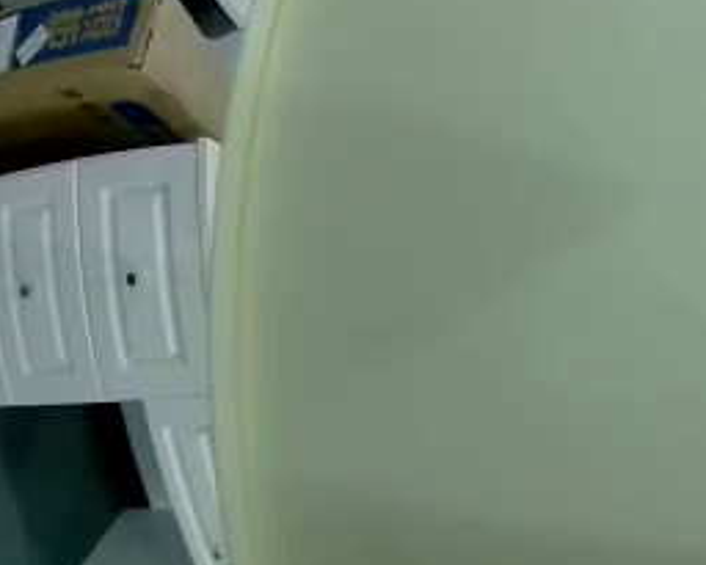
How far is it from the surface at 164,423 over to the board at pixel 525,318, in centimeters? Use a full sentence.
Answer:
The surface at 164,423 and the board at pixel 525,318 sit about 71.2cm from each other.
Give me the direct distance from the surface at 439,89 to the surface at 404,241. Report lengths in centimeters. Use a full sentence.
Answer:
From the surface at 439,89 to the surface at 404,241 it is 2.8cm.
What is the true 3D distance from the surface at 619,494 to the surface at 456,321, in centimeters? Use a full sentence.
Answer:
Measured in 3D, the distance from the surface at 619,494 to the surface at 456,321 is 4.0cm.
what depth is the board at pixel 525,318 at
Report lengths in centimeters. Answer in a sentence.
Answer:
The camera's distance to the board at pixel 525,318 comes out to 6.0cm.
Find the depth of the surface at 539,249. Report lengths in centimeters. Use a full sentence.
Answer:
From where the picture was taken, the surface at 539,249 is about 6.2cm away.
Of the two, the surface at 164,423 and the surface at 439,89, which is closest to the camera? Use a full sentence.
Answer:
In this photo, of the surface at 164,423 and the surface at 439,89, the one closer to the camera is the surface at 439,89.
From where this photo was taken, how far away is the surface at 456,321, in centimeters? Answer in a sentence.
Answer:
The camera's distance to the surface at 456,321 comes out to 6.3cm.
